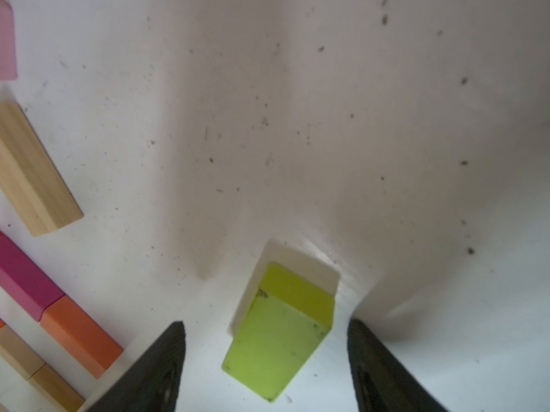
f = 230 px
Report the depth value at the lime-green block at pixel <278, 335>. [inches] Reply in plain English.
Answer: Approximately 3.7 inches.
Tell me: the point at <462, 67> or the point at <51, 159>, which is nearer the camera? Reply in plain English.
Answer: The point at <462, 67> is closer.
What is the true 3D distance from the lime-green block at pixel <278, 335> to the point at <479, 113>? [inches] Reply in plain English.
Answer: I'd say 3.7 inches.
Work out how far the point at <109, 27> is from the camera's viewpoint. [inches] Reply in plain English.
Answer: Its depth is about 3.2 inches.
